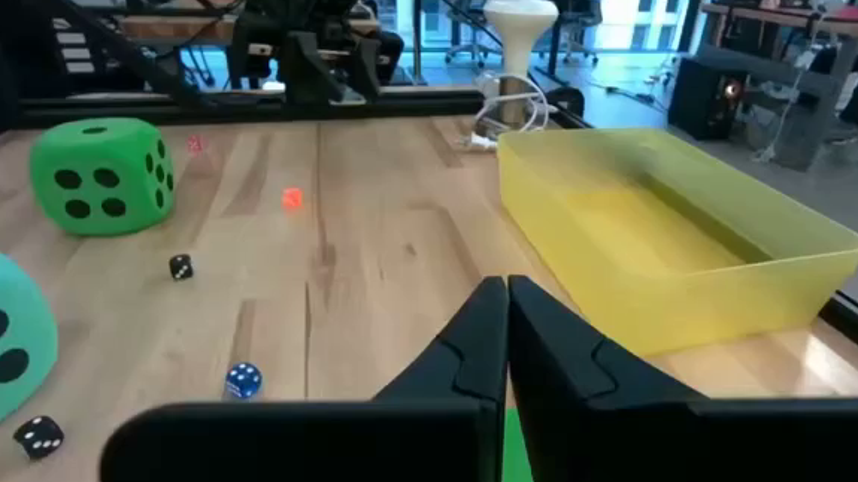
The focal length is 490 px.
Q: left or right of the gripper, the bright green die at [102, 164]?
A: left
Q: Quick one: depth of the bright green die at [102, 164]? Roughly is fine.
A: 372mm
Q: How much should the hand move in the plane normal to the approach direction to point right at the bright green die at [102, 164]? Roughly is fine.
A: left by 295mm, down by 34mm
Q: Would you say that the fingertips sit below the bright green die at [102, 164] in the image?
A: yes
